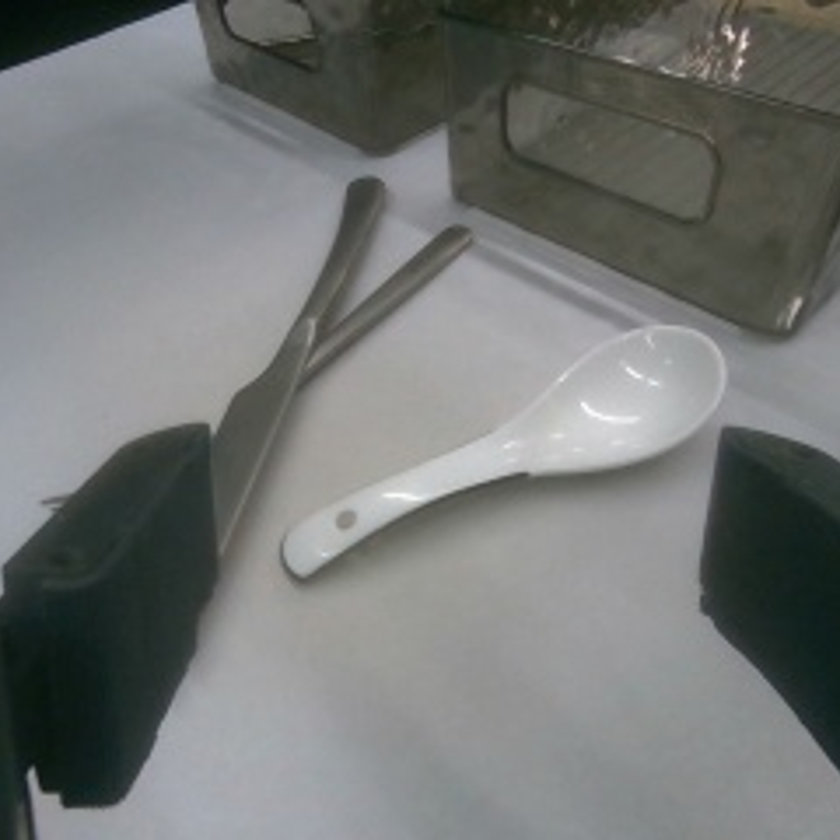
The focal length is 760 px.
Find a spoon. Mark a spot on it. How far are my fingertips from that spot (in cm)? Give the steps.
Where the fingertips would meet: pixel (450, 465), depth ~ 11.2 cm
Spoon: pixel (631, 400), depth ~ 22.7 cm
Ahead = object depth - fingertip depth = 22.7 - 11.2 = 11.5 cm
Right of the fingertips ~ 6.3 cm
Down from the fingertips ~ -1.2 cm
Total distance = sqrt(ahead**2 + right**2 + down**2) = sqrt(11.5**2 + 6.3**2 + (-1.2)**2) = 13.2 cm
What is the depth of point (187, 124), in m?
0.40
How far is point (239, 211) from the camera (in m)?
0.34
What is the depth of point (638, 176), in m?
0.25
